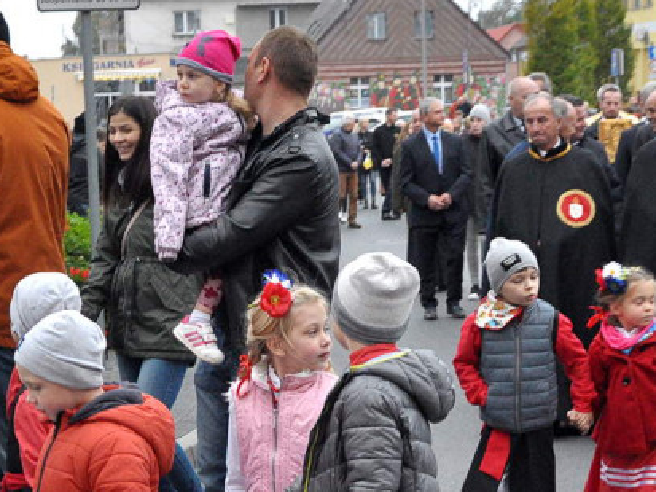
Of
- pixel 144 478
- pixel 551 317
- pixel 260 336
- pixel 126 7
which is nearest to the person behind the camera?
pixel 144 478

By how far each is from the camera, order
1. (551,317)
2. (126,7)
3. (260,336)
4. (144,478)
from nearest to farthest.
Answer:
(144,478), (260,336), (551,317), (126,7)

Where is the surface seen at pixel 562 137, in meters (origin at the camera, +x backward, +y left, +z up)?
(-9.96, -1.46, 0.67)

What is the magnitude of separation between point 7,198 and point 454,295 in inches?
408

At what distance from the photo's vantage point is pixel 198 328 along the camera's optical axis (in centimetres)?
541

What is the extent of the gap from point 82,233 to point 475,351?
22.2 ft

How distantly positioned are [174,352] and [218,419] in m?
1.31

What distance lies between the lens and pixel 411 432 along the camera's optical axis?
4.23m

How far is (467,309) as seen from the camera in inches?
622

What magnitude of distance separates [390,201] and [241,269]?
26.8 meters

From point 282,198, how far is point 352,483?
53.9 inches

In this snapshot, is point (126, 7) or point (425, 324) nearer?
point (126, 7)

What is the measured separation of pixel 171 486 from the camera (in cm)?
686

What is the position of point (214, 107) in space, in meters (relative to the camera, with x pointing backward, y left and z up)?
(-5.38, 0.39, 0.47)

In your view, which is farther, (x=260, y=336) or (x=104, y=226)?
(x=104, y=226)

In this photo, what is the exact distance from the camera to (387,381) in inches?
168

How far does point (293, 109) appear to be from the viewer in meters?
5.40

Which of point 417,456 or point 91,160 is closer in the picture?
point 417,456

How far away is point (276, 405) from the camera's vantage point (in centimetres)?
477

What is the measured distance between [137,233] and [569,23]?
5435 cm

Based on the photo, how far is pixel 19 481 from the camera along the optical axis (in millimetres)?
4598

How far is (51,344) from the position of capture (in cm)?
399

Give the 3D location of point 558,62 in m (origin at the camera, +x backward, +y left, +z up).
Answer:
(-59.10, -8.44, 6.73)
